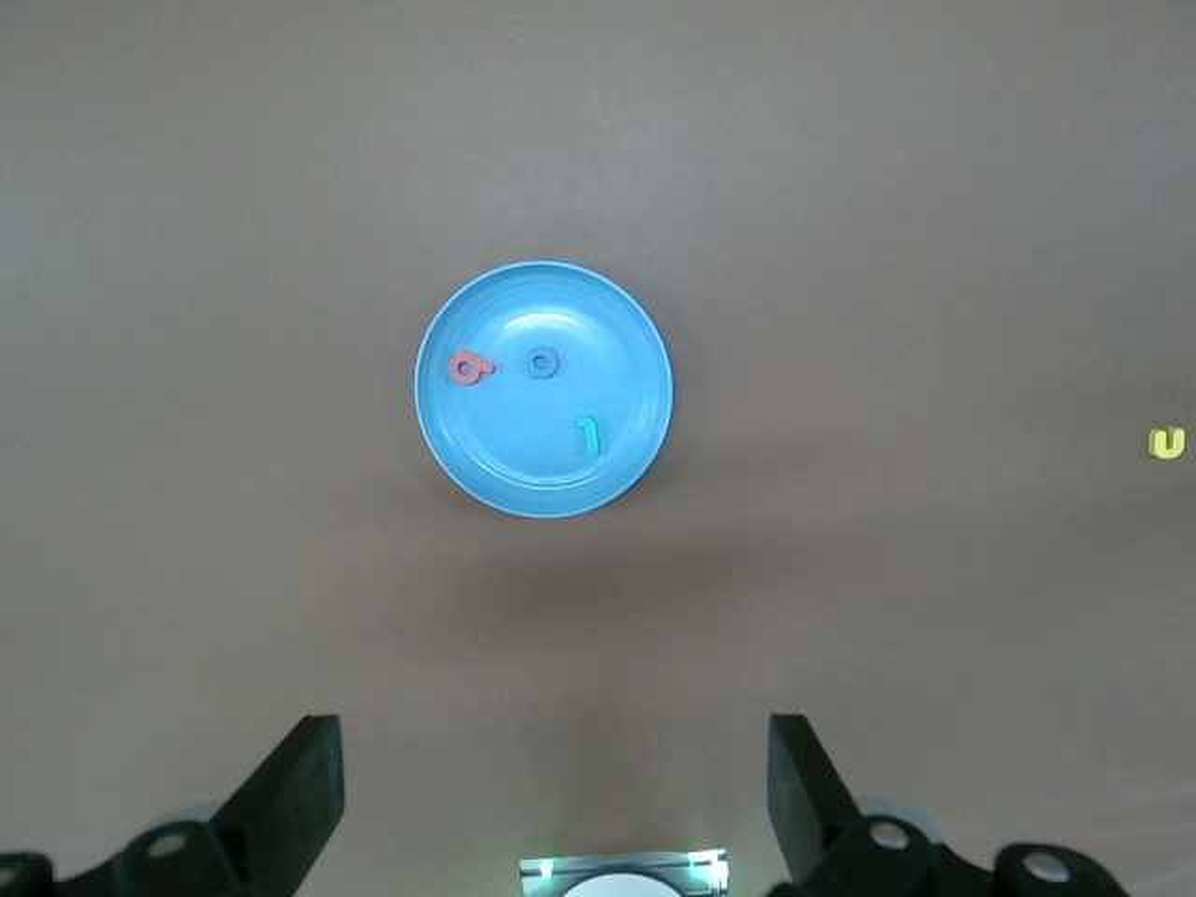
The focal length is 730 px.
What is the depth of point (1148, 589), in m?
0.609
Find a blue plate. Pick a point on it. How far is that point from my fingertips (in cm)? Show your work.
Where the fingertips would meet: at (558, 730), depth ~ 16.4 cm
Blue plate: at (542, 365), depth ~ 56.8 cm
Ahead = object depth - fingertip depth = 56.8 - 16.4 = 40.4 cm
Right of the fingertips ~ -3.7 cm
Down from the fingertips ~ -13.4 cm
Total distance = sqrt(ahead**2 + right**2 + down**2) = sqrt(40.4**2 + (-3.7)**2 + (-13.4)**2) = 42.7 cm
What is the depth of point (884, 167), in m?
0.540
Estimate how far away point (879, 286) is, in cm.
55.9
